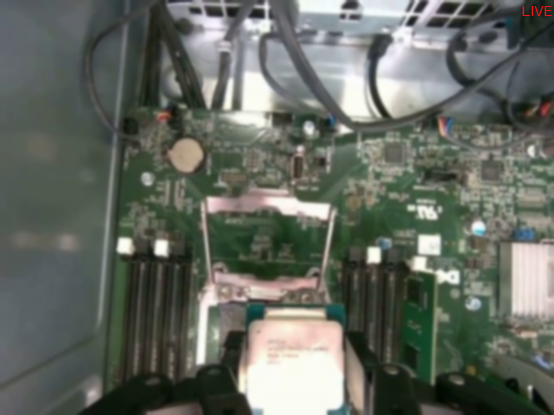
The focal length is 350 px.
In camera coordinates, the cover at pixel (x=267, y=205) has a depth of 20.3 centimetres.
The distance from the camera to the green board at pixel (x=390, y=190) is 20.3 centimetres.
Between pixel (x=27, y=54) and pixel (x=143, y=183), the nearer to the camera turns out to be pixel (x=27, y=54).
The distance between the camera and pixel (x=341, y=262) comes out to 20.0 centimetres.
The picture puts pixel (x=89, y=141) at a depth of 17.4 centimetres.
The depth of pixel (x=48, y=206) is 14.6 centimetres.
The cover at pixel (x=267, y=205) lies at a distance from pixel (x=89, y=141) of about 10.0 centimetres.
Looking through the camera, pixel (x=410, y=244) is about 20.1 centimetres away.
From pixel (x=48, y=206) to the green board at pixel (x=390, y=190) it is 17.6 centimetres.
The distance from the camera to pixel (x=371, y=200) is 20.3 centimetres.
